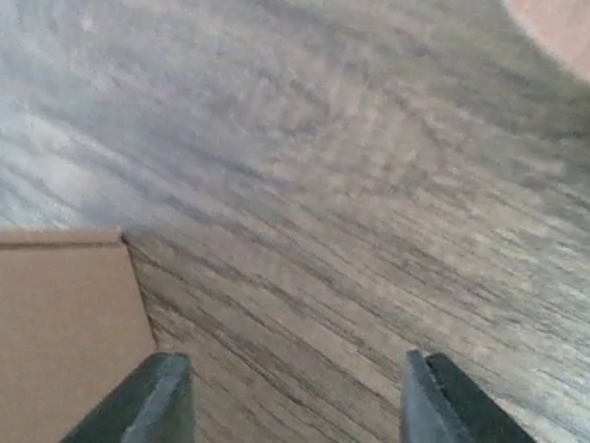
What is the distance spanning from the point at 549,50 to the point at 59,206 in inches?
7.47

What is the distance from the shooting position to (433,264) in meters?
0.163

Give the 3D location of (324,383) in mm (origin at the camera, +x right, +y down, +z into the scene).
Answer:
(8, 42, 181)

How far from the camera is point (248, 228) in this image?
0.643 ft

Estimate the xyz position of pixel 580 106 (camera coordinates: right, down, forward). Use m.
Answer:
(0.062, -0.025, 0.144)

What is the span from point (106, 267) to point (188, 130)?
50 mm

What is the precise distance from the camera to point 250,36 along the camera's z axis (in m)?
0.197

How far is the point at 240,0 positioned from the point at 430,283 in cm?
10.2

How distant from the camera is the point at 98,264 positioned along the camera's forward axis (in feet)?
0.691

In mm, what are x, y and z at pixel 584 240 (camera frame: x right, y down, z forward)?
(62, 4, 144)

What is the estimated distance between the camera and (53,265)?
19.5cm

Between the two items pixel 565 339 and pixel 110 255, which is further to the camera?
pixel 110 255

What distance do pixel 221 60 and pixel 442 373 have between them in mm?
142

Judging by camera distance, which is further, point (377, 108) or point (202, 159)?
point (202, 159)

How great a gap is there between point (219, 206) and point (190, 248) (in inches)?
0.68

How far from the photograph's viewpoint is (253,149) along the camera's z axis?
0.641 feet

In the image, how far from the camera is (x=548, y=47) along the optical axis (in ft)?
0.371

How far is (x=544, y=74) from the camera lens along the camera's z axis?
148 mm

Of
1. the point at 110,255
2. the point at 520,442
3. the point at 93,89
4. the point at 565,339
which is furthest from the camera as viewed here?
the point at 93,89

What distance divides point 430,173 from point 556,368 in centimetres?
5.2

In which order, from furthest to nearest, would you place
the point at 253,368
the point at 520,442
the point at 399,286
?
1. the point at 253,368
2. the point at 399,286
3. the point at 520,442

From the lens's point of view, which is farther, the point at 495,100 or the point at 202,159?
the point at 202,159

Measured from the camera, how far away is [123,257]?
0.221 meters
